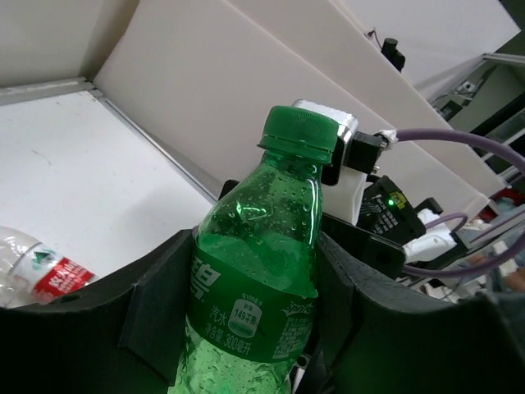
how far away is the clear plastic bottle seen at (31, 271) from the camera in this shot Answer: 17.1 in
